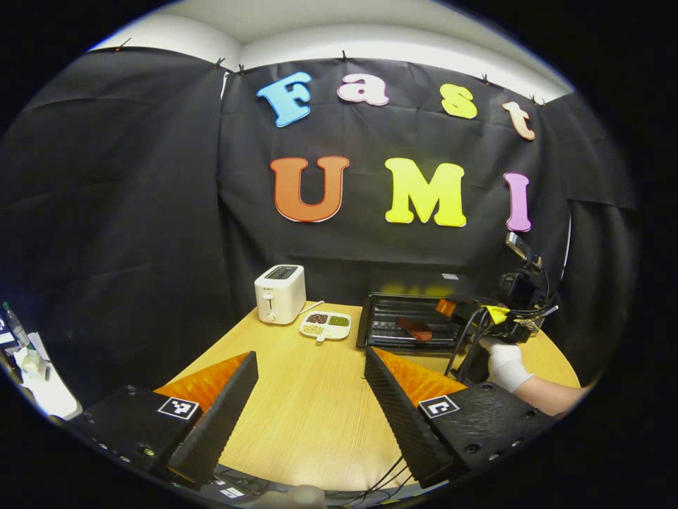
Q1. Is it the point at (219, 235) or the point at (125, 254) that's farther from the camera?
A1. It's the point at (219, 235).

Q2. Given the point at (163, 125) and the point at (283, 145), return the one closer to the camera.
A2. The point at (163, 125) sits closer.

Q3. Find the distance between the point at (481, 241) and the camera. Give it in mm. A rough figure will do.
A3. Depth: 774 millimetres.

